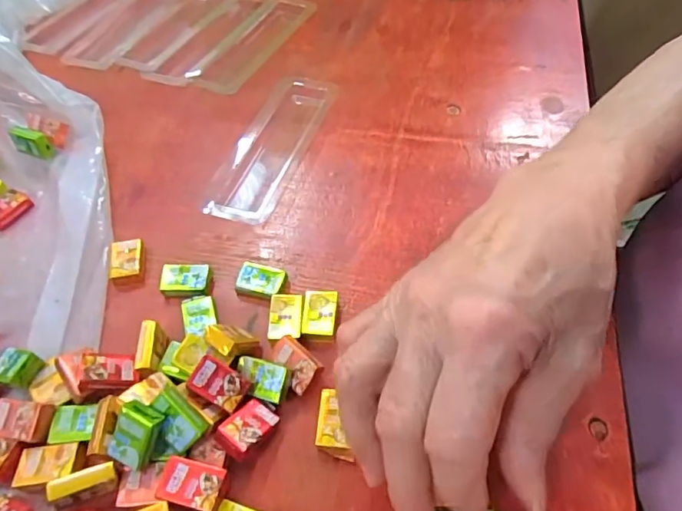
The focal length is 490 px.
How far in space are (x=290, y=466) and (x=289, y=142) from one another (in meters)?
0.211

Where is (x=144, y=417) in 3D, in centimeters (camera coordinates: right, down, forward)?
(-8.1, 6.6, 20.2)

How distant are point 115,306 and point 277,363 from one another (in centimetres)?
9.9

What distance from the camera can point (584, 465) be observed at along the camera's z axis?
212mm

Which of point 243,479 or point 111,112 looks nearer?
point 243,479

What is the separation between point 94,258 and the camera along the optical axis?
10.90 inches

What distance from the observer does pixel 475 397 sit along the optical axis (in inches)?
5.99

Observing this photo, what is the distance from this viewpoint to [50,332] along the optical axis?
0.256 metres

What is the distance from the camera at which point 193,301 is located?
0.259 metres

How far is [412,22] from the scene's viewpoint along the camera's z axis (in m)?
0.419

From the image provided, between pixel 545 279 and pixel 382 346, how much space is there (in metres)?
0.062

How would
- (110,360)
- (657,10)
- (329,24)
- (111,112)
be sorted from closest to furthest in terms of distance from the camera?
1. (110,360)
2. (111,112)
3. (329,24)
4. (657,10)

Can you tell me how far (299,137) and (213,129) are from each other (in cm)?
6.4

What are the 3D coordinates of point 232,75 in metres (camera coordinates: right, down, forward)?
(-0.084, -0.139, 0.378)

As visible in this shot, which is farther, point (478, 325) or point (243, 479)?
point (243, 479)

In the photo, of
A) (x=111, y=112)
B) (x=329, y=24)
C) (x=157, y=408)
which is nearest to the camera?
(x=157, y=408)

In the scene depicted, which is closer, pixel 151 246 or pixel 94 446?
pixel 94 446

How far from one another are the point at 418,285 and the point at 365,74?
25.1cm

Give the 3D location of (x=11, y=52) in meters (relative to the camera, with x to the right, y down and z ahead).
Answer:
(-0.208, -0.128, 0.310)

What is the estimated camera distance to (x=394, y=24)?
41.6 cm

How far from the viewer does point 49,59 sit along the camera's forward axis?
395 millimetres

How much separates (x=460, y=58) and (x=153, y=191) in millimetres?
255

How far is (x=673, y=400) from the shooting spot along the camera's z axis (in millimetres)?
238
